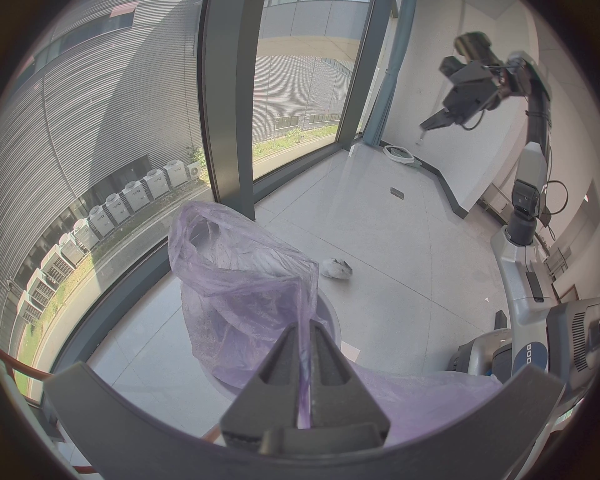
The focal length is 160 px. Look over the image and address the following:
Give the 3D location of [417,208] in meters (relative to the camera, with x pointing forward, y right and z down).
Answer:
(1.026, 0.862, -0.237)

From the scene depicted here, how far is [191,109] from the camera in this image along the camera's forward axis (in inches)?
13.38

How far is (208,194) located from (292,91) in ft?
2.194

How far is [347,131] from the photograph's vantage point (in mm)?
1406

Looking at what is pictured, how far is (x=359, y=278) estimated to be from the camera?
1.889ft

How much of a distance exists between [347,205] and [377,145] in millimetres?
1930

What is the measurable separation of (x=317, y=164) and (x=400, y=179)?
0.829 meters

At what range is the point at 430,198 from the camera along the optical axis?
1215mm

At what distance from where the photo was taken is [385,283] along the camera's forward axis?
57.7 cm

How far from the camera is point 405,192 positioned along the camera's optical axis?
115.4 cm

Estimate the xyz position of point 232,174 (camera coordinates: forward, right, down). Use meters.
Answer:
(0.477, -0.215, -0.211)

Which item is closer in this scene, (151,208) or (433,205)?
(151,208)

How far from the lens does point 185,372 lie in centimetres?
29.8

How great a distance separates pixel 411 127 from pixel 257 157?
7.806ft

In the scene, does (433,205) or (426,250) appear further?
(433,205)

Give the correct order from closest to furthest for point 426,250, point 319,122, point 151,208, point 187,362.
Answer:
point 187,362 < point 151,208 < point 426,250 < point 319,122

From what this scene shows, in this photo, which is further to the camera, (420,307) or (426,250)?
(426,250)

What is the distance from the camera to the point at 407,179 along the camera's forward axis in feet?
4.527

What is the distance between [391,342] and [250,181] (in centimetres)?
71.8

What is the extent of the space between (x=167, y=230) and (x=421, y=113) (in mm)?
2921

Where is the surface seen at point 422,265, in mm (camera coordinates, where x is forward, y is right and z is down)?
(667, 594, 122)

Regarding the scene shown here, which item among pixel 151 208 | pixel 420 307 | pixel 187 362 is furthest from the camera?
pixel 420 307

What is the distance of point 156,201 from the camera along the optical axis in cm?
40.0
